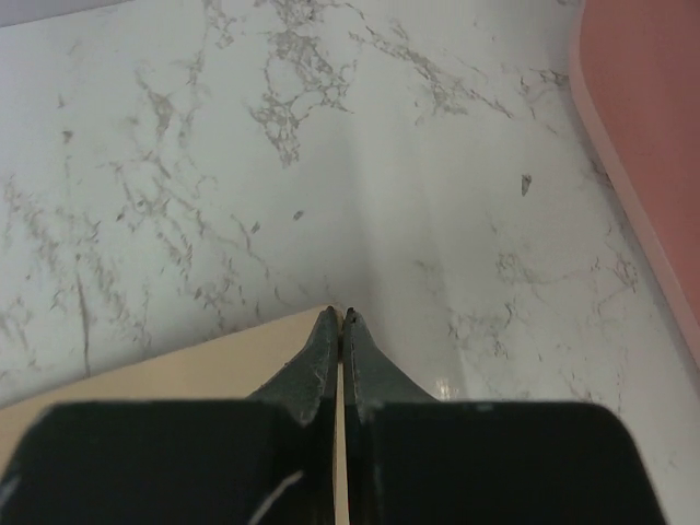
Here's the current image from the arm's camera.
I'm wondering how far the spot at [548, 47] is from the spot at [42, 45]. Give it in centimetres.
34.3 cm.
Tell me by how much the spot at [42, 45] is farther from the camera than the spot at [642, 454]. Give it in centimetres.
5.4 cm.
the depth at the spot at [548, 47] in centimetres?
26.9 cm.
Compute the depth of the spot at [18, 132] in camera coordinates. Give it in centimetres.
29.1 cm.
